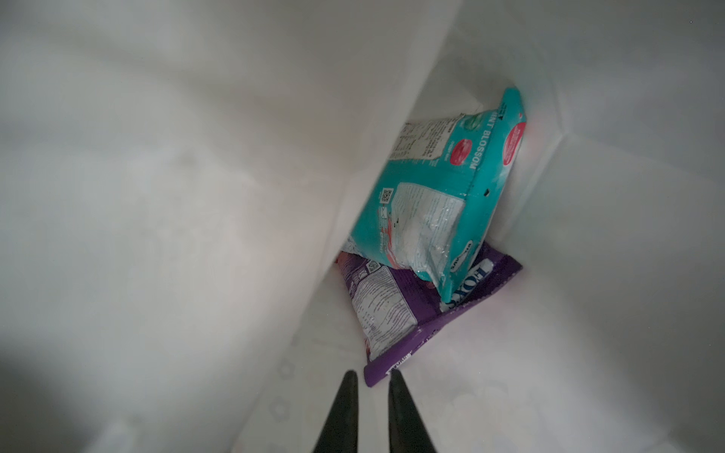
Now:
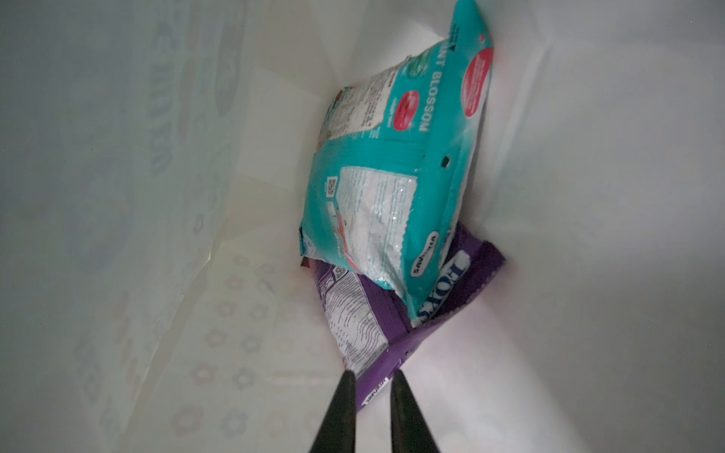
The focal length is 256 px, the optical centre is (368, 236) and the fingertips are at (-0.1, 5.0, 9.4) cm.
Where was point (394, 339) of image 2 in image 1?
[423, 320]
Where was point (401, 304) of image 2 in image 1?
[432, 293]
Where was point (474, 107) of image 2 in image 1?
[509, 159]
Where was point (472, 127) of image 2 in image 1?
[505, 172]
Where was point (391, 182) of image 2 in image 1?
[442, 200]
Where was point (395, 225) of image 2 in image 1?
[440, 231]
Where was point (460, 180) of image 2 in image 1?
[492, 208]
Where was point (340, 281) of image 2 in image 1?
[374, 273]
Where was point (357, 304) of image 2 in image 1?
[390, 292]
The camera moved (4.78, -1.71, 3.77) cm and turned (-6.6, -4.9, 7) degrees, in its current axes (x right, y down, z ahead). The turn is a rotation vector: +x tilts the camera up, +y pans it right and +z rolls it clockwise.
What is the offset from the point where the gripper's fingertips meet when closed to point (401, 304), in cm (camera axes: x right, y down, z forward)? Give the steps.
Same point in image 1: (432, 293)
Lens distortion: small
Corrected for the turn = (432, 293) rotated by (6.6, 4.9, -7) degrees = (459, 254)
Parallax in x = 459 - 401 = 58 px
Pixels from centre = 459 - 368 = 91 px
Depth = (focal length * move right - pixels from centre * move ahead) / parallax = (256 * 4.78 - 91 * 3.77) / 58 = (1223.68 - 343.07) / 58 = 880.61 / 58 = 15.2 cm
Right of the camera ≈ 1.9 cm
Down from the camera ≈ 3.8 cm
From the fingertips = (right, down, depth) - fingertips = (1.9, 3.8, 15.2) - (-0.1, 5.0, 9.4) = (2.0, -1.2, 5.8) cm
Between the fingers? no
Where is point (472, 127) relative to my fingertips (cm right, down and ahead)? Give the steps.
Same point in image 1: (505, 172)
Lens distortion: small
Corrected for the turn = (505, 172) rotated by (6.6, 4.9, -7) degrees = (529, 116)
Parallax in x = 529 - 472 = 57 px
Pixels from centre = 529 - 368 = 161 px
Depth = (focal length * move right - pixels from centre * move ahead) / parallax = (256 * 4.78 - 161 * 3.77) / 57 = (1223.68 - 606.97) / 57 = 616.71 / 57 = 10.8 cm
Right of the camera ≈ 4.4 cm
Down from the camera ≈ -4.3 cm
From the fingertips = (right, down, depth) - fingertips = (4.4, -4.3, 10.8) - (-0.1, 5.0, 9.4) = (4.5, -9.3, 1.4) cm
Between the fingers? no
